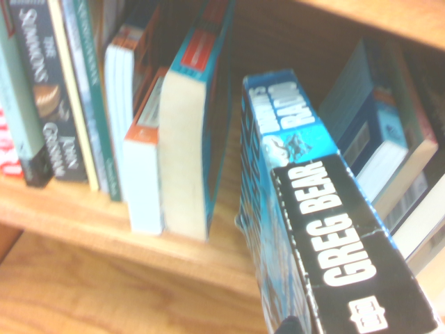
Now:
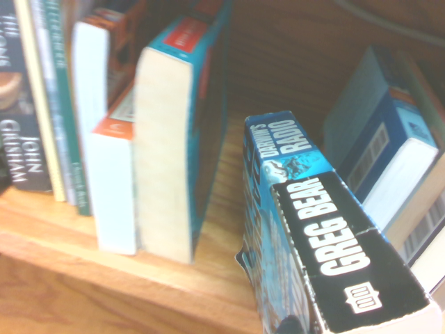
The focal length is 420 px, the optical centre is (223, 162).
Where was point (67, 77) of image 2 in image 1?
[100, 91]
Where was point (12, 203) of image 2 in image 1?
[55, 193]
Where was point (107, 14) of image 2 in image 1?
[130, 34]
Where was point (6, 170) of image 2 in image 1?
[48, 165]
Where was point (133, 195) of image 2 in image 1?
[158, 187]
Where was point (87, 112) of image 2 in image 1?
[118, 119]
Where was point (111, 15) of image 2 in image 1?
[134, 34]
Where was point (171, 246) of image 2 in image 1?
[190, 227]
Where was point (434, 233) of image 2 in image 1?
[406, 215]
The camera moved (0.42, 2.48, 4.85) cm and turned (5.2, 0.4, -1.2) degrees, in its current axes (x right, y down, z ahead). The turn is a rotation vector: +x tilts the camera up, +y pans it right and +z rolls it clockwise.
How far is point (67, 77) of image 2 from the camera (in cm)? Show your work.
In image 1: (100, 91)
Lens distortion: small
With the camera's turn undone = (100, 91) rotated by (-5.2, -0.4, 1.2) degrees = (99, 127)
Parallax in y = 127 - 77 = 50 px
Pixels from centre = 127 - 162 = -35 px
Depth = (focal length × move down - pixels from centre × move ahead) / parallax = (420 × 2.48 - (-35) × 4.85) / 50 = (1041.6 - (-169.75)) / 50 = 1211.35 / 50 = 24.2 cm
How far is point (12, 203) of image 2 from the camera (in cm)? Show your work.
In image 1: (55, 193)
Lens distortion: small
With the camera's turn undone = (55, 193) rotated by (-5.2, -0.4, 1.2) degrees = (49, 228)
Parallax in x = 49 - 12 = 37 px
Pixels from centre = 49 - 223 = -174 px
Depth = (focal length × move right - pixels from centre × move ahead) / parallax = (420 × 0.42 - (-174) × 4.85) / 37 = (176.4 - (-843.9)) / 37 = 1020.3 / 37 = 27.6 cm
